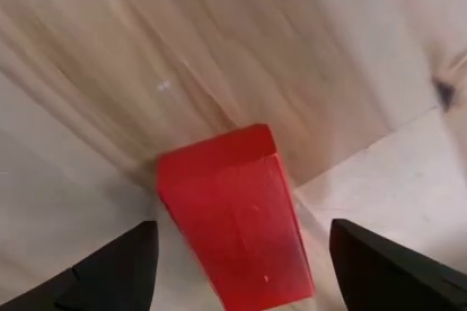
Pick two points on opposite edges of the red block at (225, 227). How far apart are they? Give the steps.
Physical span ≈ 2.9 cm
Opposite edges: (186, 240), (293, 207)
Span in the image = √((293 - 186)² + (240 - 207)²) = 112 px
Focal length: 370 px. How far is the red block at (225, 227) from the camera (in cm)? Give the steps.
Distance = focal length · physical span / span in the image = 370 · 2.9 / 112 = 9.6 cm
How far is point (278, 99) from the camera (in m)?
0.092
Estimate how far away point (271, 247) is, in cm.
10.1
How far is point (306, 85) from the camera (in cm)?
9.0
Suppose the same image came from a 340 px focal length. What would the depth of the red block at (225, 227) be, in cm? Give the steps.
Distance = focal length · physical span / span in the image = 340 · 2.9 / 112 = 8.8 cm
